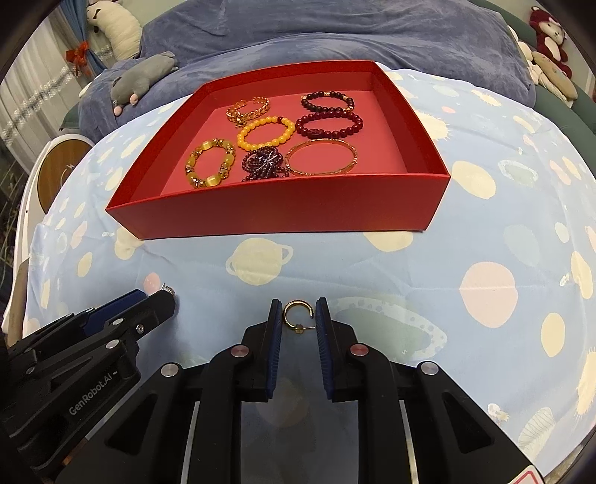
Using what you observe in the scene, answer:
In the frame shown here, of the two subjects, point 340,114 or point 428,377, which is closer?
point 428,377

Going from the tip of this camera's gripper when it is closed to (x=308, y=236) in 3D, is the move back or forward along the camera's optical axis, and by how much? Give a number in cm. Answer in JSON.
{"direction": "forward", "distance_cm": 1.9}

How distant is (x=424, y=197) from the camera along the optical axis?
0.109 metres

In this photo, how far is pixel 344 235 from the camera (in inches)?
5.71

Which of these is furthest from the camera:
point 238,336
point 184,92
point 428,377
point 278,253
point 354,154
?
point 184,92

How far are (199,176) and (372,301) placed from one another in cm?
18.9

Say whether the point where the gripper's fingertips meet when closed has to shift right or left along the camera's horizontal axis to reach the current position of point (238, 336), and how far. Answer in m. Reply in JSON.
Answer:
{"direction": "left", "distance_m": 0.037}

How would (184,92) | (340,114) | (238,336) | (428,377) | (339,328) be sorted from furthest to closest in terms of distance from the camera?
(184,92) > (340,114) > (238,336) > (339,328) > (428,377)

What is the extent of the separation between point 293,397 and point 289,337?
0.034 meters

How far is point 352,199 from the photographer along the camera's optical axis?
11.8 centimetres

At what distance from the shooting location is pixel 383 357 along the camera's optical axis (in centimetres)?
7.2

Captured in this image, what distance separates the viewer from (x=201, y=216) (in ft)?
0.458

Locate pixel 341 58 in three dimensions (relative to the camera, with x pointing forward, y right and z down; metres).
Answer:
(0.572, 0.143, -0.652)

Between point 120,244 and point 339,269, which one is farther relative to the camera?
point 120,244

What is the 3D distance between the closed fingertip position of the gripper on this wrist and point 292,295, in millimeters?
12

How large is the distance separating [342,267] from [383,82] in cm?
20.8

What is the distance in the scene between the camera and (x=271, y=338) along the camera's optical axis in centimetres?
8.9

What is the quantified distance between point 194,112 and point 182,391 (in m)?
0.308

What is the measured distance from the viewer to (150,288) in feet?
0.493

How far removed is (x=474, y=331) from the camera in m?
0.100

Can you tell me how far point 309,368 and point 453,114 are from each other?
1.039 feet

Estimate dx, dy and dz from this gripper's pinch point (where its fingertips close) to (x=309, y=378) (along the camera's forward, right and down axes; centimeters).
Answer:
(-2.2, 0.4, 3.0)

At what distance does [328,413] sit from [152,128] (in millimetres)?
483

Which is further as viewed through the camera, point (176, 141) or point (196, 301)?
point (176, 141)

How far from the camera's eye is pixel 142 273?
0.521 feet

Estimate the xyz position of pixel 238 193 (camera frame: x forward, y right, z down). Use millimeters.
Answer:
(118, -33, -31)

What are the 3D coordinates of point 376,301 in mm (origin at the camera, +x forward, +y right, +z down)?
(122, 43, 29)
